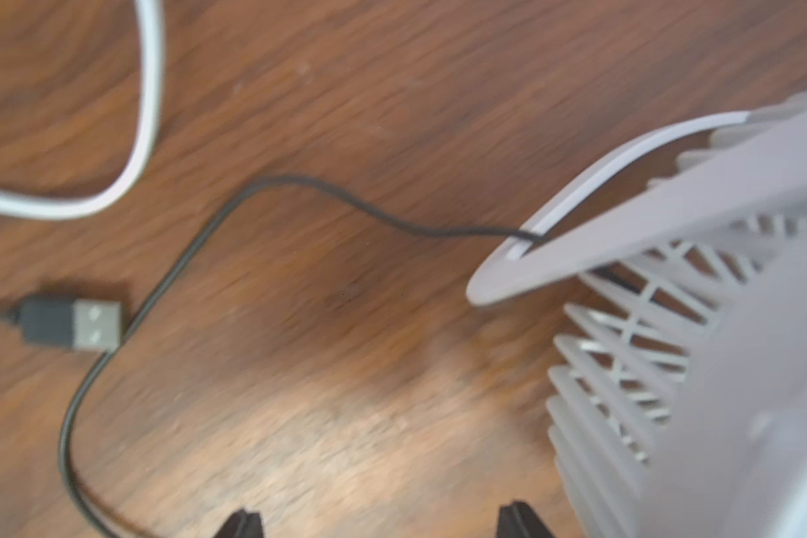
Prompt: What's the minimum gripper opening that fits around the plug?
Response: 1.4 centimeters.

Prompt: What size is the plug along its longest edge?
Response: 2.9 centimeters.

